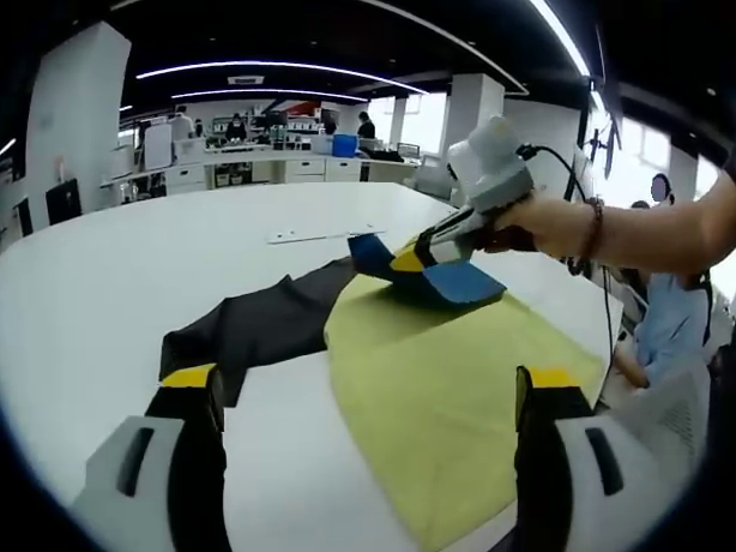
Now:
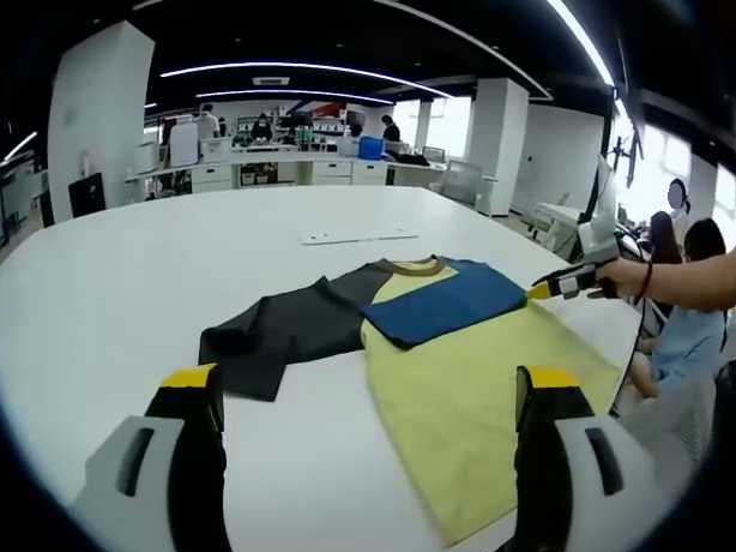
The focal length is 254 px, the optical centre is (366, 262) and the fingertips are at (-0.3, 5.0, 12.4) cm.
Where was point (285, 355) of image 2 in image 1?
[247, 358]
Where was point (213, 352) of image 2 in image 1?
[175, 356]
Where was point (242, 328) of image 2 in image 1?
[204, 331]
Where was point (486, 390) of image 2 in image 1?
[459, 389]
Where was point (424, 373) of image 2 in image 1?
[393, 374]
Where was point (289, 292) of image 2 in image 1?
[252, 292]
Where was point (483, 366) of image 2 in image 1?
[457, 364]
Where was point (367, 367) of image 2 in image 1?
[331, 369]
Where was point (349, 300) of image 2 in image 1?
[313, 299]
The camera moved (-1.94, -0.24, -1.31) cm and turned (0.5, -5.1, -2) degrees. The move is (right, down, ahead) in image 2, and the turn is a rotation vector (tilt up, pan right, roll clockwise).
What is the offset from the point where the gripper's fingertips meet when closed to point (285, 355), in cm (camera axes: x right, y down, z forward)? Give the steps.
Match in image 1: (247, 358)
Lens distortion: too large to triangulate
Estimated depth ≈ 25.7 cm
Right of the camera ≈ -8.9 cm
Down from the camera ≈ 10.3 cm
From the fingertips = (right, down, depth) − fingertips = (-8.9, 10.3, 25.7) − (-0.3, 5.0, 12.4) = (-8.6, 5.3, 13.3) cm
Between the fingers? no
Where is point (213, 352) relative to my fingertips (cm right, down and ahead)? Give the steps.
Match in image 1: (175, 356)
Lens distortion: too large to triangulate
Estimated depth ≈ 23.0 cm
Right of the camera ≈ -16.8 cm
Down from the camera ≈ 9.9 cm
From the fingertips = (right, down, depth) − fingertips = (-16.8, 9.9, 23.0) − (-0.3, 5.0, 12.4) = (-16.5, 4.9, 10.6) cm
Between the fingers? no
